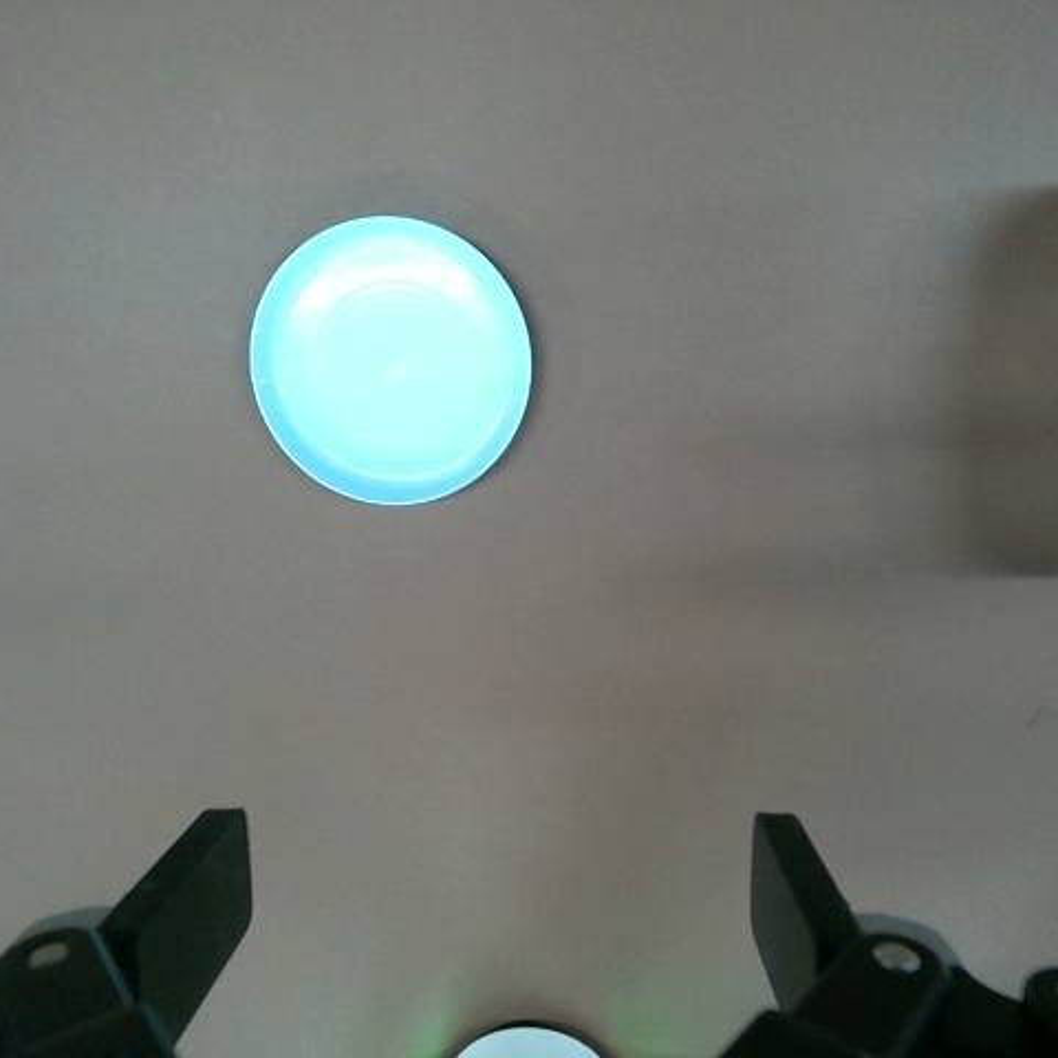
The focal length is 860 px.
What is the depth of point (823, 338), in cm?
55.9
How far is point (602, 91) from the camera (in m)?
0.528
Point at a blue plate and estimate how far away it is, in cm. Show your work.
Pixel: (393, 351)
Endpoints: (391, 217), (391, 503)
Span in pixels = 503 - 217 = 286 px
True span: about 18.4 cm
Distance = focal length * true span / span in pixels = 860 * 18.4 / 286 = 55.3 cm
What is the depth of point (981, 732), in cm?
62.2
